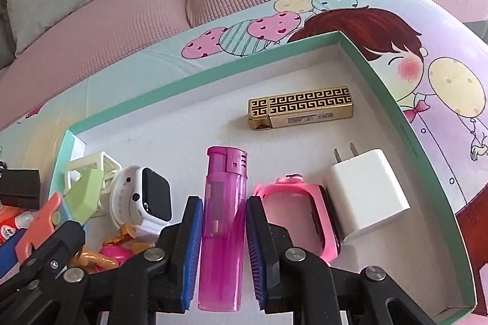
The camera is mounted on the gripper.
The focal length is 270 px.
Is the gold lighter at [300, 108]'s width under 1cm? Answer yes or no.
no
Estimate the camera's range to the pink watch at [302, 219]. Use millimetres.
Depth: 158mm.
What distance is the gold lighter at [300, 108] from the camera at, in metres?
It's about 0.190m away.
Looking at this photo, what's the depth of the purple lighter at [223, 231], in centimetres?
It's roughly 11.3cm from the lens.
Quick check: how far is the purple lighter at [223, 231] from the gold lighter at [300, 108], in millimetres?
Somewhere around 115mm.
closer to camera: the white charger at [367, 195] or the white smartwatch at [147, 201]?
The white charger sits closer.
